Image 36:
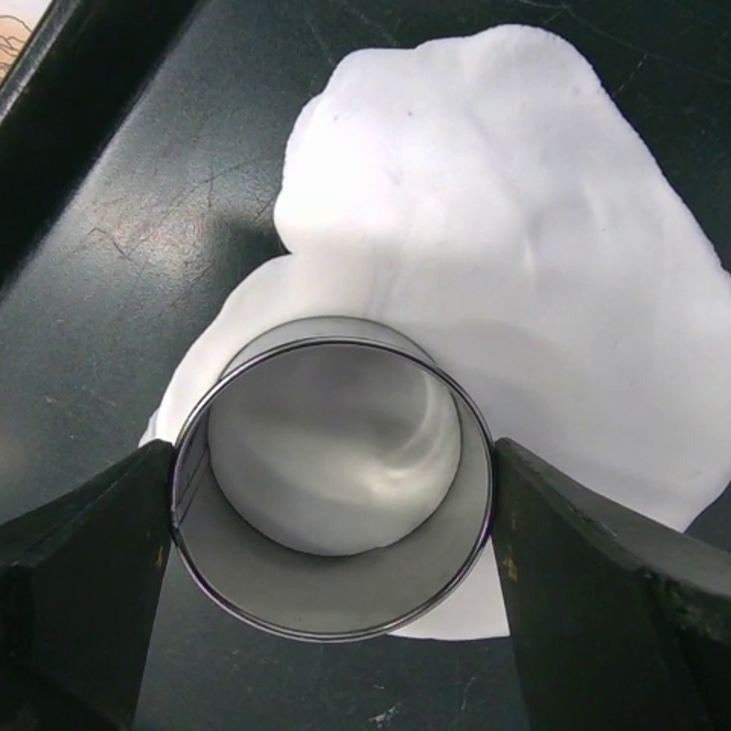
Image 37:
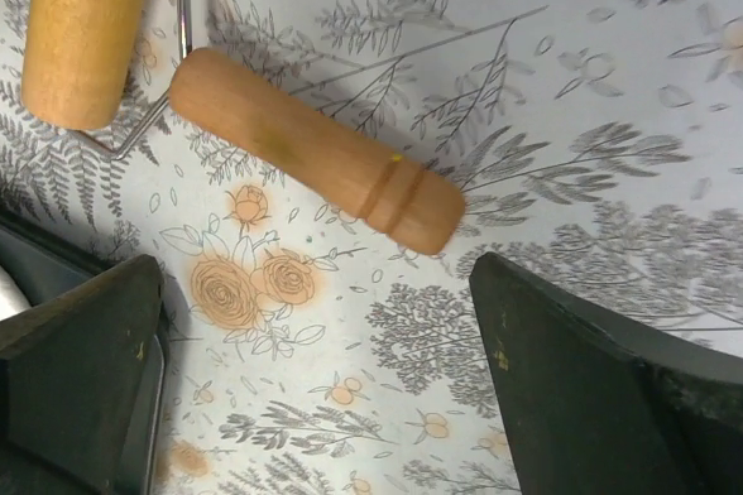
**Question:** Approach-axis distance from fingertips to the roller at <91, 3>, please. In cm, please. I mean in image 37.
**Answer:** 10.5 centimetres

